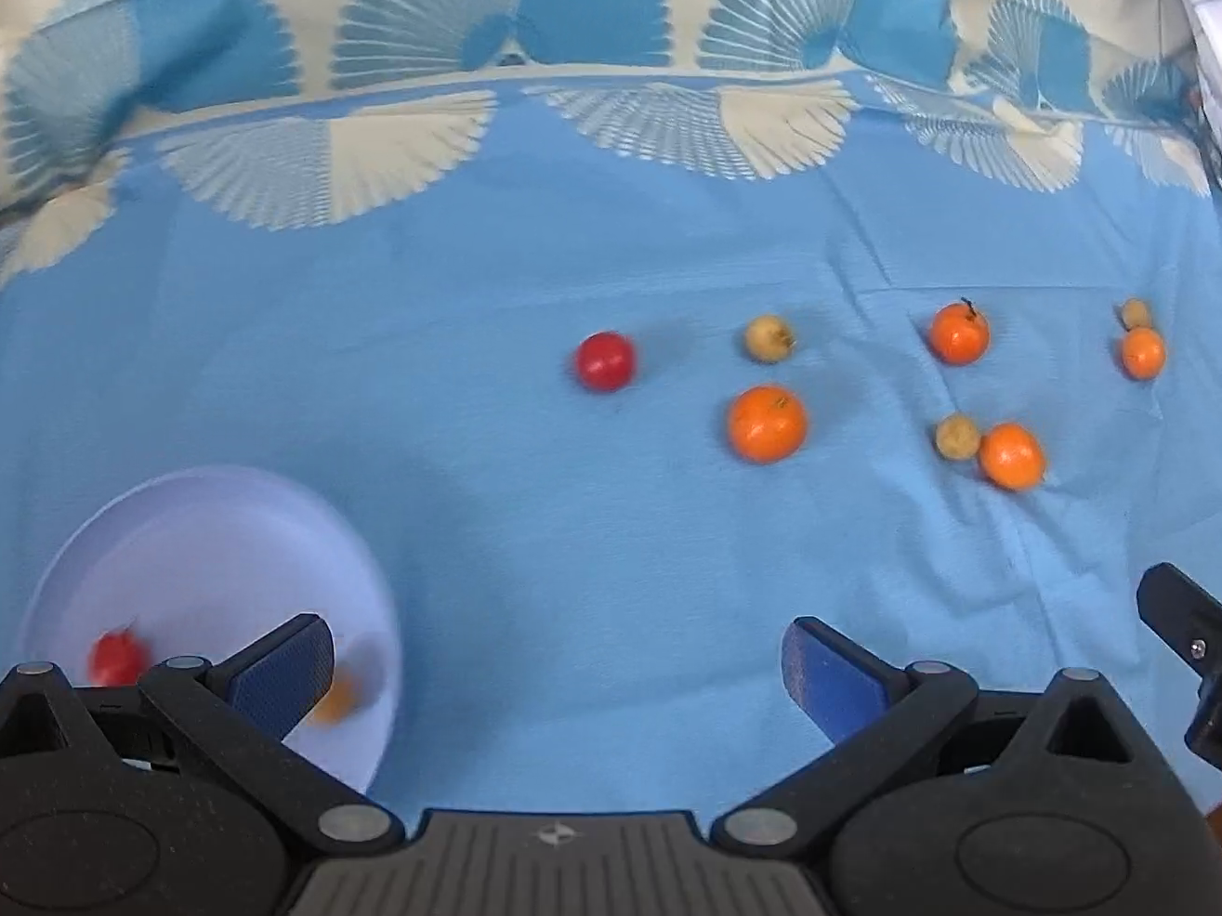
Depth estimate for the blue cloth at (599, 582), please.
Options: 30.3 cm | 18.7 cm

30.3 cm

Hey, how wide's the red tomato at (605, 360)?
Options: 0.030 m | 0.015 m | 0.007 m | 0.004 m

0.030 m

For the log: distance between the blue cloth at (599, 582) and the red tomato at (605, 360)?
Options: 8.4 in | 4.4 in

4.4 in

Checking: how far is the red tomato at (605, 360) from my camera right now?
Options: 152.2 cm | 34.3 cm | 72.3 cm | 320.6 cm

34.3 cm

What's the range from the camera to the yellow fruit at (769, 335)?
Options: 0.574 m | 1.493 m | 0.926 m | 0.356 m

0.356 m

